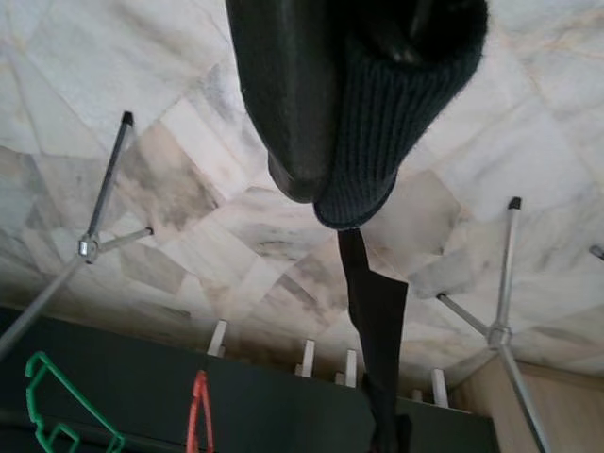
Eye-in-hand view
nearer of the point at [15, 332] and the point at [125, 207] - The point at [15, 332]
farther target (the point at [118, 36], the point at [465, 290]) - The point at [465, 290]
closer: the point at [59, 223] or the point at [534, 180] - The point at [534, 180]
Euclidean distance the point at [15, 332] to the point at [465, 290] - 120.0 centimetres
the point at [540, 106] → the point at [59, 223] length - 146.5 centimetres
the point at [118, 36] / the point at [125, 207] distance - 53.6 centimetres
